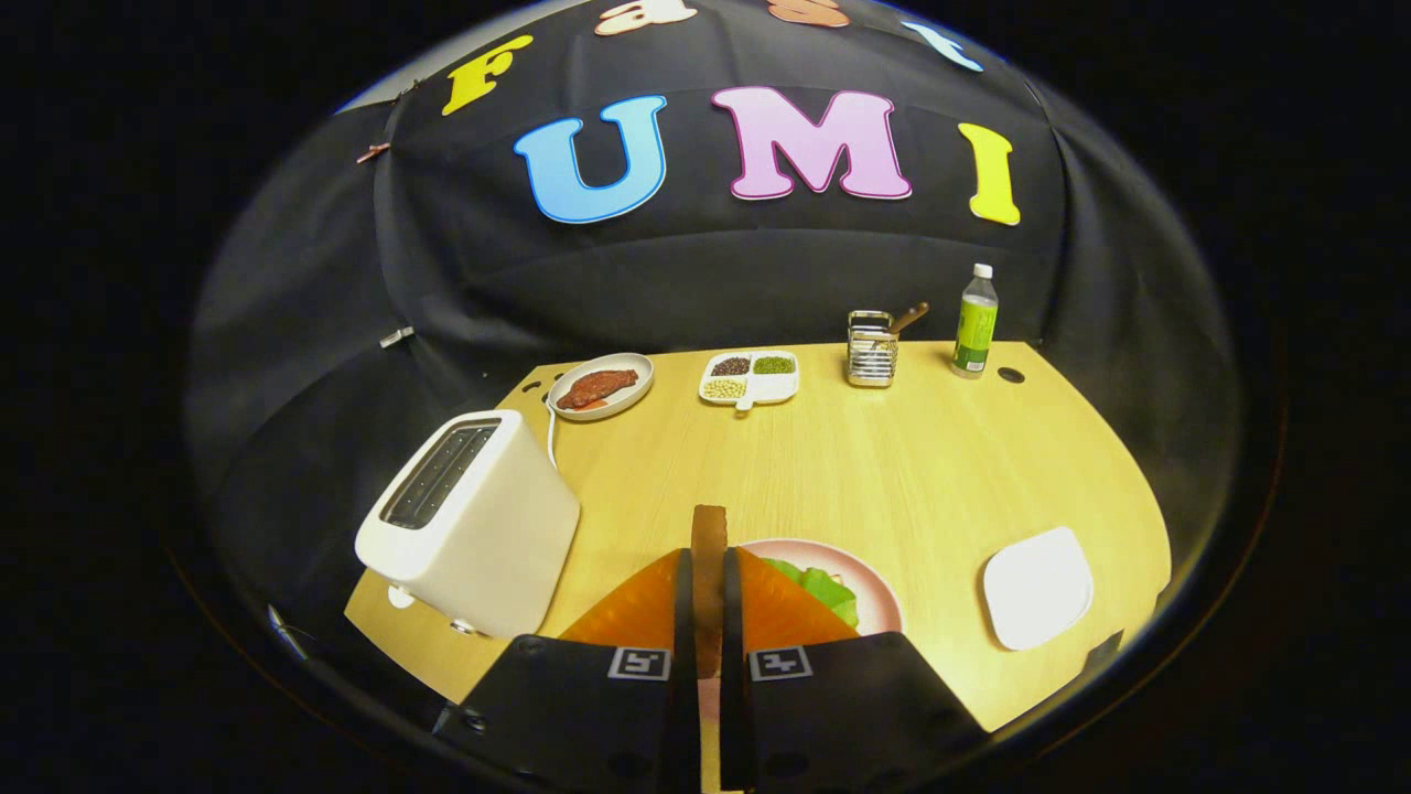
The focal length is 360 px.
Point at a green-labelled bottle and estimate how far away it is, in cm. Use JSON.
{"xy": [977, 299], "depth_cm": 42.1}
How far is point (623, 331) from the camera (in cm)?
74.1
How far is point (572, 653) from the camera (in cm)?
6.1
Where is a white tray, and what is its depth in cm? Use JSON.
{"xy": [766, 387], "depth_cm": 53.5}
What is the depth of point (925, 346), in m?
0.601
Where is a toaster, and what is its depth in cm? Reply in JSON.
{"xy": [467, 527], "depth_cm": 19.6}
